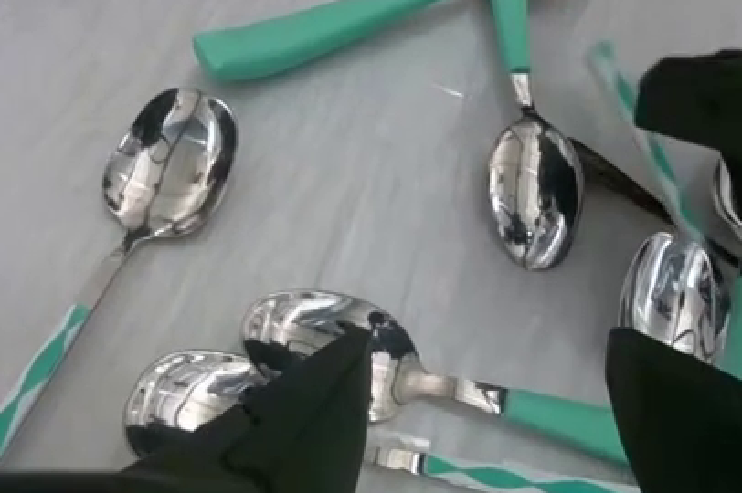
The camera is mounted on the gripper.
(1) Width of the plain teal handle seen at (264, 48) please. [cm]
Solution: 2
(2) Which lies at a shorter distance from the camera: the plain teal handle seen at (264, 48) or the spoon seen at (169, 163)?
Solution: spoon
